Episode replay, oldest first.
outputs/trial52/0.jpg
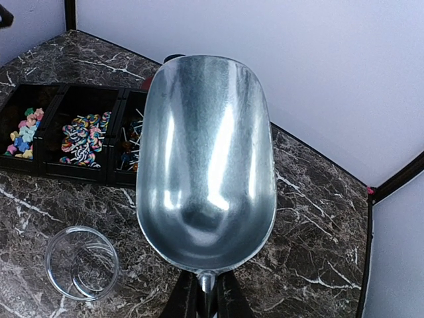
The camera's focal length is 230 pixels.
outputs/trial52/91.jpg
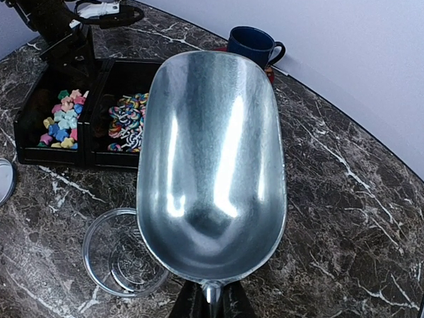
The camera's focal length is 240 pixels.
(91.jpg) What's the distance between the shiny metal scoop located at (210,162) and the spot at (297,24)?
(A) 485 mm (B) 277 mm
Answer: A
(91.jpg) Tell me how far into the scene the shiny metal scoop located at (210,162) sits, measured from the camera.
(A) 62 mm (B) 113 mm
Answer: B
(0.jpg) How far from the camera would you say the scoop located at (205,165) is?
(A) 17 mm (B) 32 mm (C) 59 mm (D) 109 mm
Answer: D
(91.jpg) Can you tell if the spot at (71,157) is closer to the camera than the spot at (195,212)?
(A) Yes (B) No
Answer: B
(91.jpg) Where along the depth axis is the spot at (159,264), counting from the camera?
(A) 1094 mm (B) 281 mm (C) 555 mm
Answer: B
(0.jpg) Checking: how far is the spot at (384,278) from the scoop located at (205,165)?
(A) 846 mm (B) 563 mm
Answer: B
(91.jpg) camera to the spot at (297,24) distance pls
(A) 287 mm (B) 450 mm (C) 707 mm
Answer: B
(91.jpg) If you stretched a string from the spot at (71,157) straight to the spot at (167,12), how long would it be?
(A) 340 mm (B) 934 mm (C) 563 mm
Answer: C
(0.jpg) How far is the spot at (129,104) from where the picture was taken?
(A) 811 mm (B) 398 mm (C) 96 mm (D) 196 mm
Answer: B
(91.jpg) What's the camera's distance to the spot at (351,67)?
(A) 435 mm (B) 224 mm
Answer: A
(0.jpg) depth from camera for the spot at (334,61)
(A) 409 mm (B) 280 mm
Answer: A
